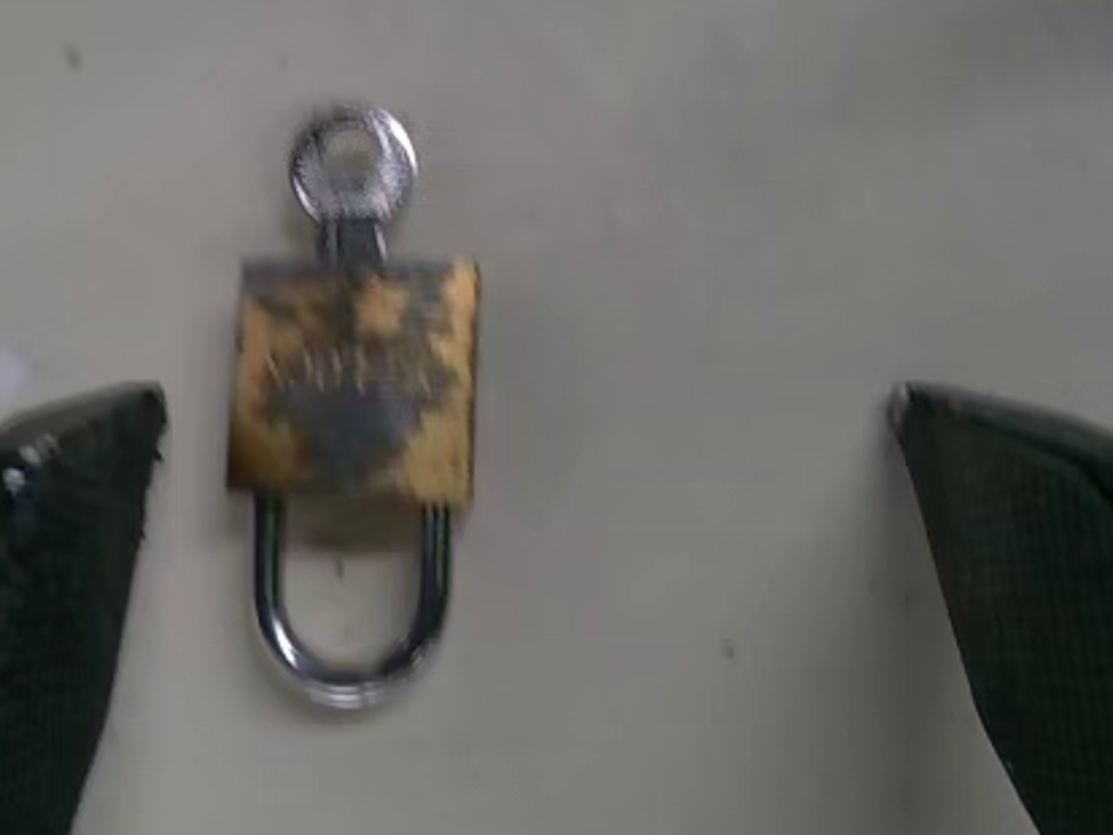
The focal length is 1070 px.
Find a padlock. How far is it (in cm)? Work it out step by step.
Pixel: (357, 364)
Opposite edges: (344, 707), (362, 109)
Size in pixels = sqrt((362 - 344)**2 + (707 - 109)**2) = 598 px
True size ~ 5.7 cm
Distance from the camera = focal length * true size / size in pixels = 1070 * 5.7 / 598 = 10.2 cm
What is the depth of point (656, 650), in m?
0.096
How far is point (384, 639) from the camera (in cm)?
9.8
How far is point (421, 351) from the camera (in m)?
0.097
